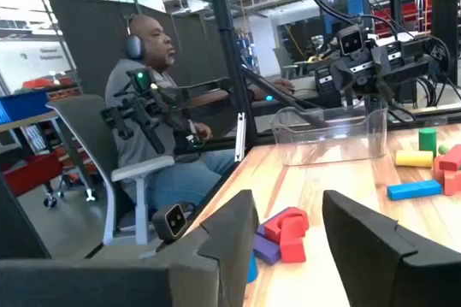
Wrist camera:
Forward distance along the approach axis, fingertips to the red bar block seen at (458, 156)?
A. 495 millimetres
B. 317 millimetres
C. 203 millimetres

B. 317 millimetres

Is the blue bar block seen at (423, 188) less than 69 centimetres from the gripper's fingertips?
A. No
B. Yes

B. Yes

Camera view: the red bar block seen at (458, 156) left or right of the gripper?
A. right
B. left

A. right

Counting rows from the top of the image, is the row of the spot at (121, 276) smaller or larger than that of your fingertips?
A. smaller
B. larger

B. larger

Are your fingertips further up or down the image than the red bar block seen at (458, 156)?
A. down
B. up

A. down

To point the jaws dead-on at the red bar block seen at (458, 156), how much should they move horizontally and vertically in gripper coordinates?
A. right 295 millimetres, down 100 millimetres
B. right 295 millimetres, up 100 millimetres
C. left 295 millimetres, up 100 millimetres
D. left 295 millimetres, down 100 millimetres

A. right 295 millimetres, down 100 millimetres

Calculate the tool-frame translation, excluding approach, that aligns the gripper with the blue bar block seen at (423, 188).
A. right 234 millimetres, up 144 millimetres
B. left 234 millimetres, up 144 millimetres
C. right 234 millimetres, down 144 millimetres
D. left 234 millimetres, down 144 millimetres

C. right 234 millimetres, down 144 millimetres

